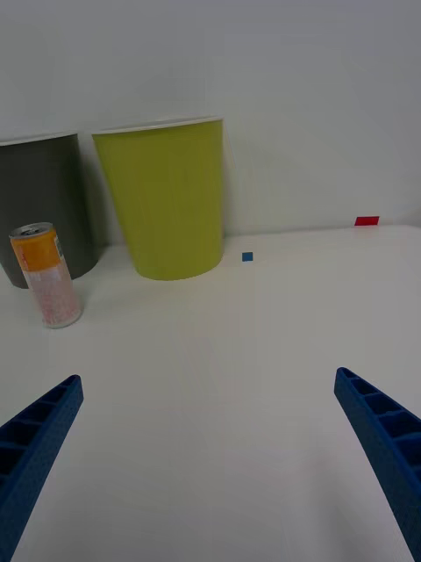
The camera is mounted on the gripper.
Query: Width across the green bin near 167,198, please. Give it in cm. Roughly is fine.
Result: 17 centimetres
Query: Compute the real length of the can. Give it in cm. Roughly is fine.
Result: 14 centimetres
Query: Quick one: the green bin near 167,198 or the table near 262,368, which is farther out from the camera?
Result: the green bin
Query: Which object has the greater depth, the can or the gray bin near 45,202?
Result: the gray bin
